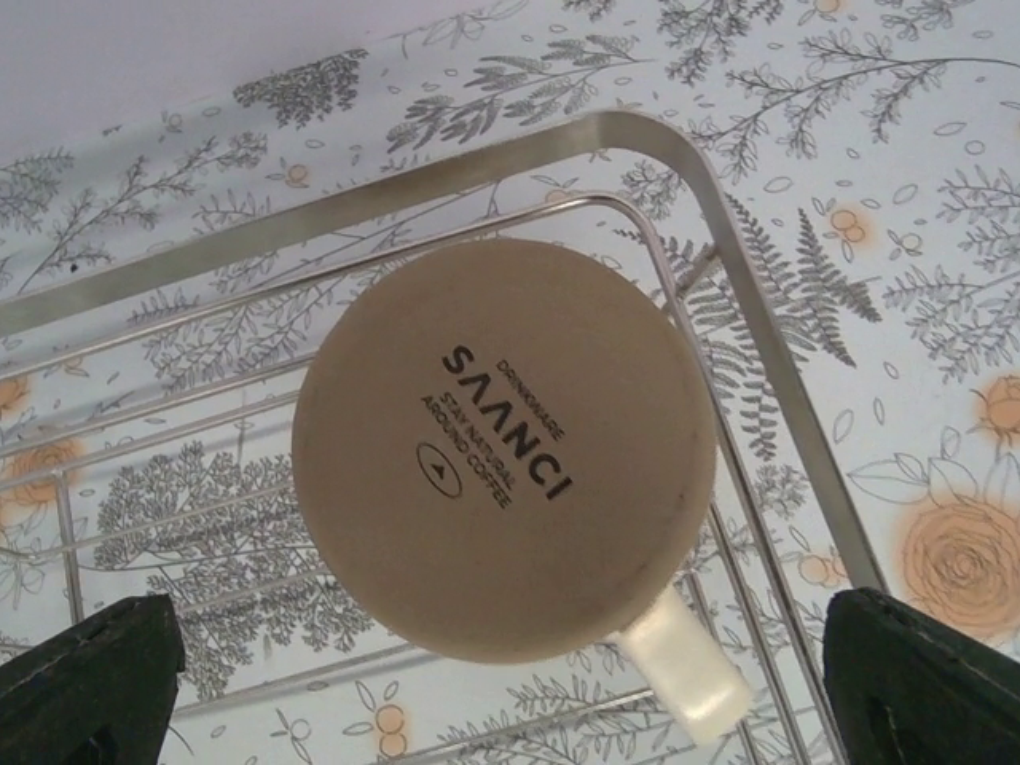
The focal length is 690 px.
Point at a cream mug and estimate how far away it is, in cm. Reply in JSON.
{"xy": [507, 418], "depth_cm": 14.1}
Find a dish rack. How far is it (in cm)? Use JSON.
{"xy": [601, 131], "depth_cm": 14.7}
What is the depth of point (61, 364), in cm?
27.5
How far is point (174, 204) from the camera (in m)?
0.286
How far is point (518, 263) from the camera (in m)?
0.147
